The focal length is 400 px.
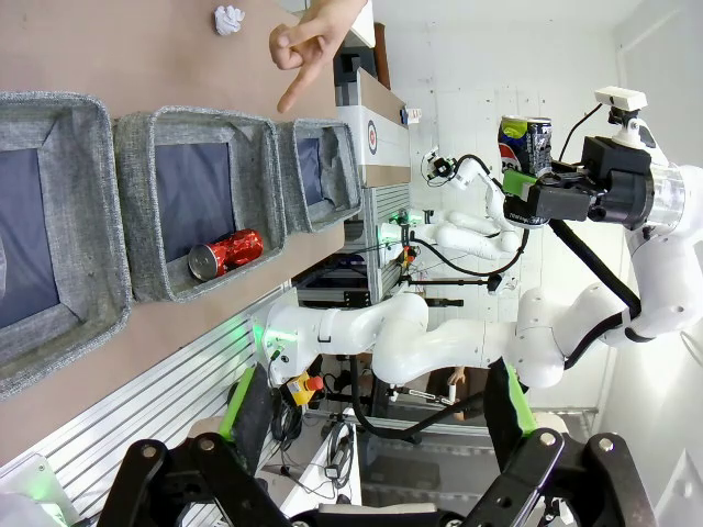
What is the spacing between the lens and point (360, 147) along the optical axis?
180.1 cm

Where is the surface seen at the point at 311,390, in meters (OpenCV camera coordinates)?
(-0.119, 0.334, 1.066)

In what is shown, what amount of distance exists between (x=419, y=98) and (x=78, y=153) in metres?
3.321

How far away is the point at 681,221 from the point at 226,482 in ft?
1.558

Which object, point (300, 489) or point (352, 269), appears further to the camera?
point (352, 269)

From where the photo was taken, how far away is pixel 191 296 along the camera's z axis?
1.433 ft

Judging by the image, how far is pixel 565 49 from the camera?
2.666 meters

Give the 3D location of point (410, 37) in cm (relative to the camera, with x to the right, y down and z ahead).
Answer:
(49.2, -203.7, 306.9)

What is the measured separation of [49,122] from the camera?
0.291m

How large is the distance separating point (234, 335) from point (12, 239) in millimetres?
629

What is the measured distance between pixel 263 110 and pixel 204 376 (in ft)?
1.793

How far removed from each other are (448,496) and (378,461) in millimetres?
774

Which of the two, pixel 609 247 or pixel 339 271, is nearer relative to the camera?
pixel 339 271

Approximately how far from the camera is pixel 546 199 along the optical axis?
0.328 meters

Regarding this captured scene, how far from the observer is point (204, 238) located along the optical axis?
564 mm

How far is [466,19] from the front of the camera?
279.8cm

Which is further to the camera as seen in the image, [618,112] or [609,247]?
[609,247]

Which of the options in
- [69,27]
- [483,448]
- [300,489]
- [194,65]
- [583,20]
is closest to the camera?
[69,27]

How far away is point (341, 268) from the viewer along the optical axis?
8.268 feet

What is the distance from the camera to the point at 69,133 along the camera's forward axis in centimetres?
30.5

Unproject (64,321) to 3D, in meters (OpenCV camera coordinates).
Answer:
(-0.296, 0.052, 0.328)

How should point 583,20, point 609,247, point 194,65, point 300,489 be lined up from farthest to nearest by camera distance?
point 609,247 → point 583,20 → point 300,489 → point 194,65

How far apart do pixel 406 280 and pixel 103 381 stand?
7.532 feet
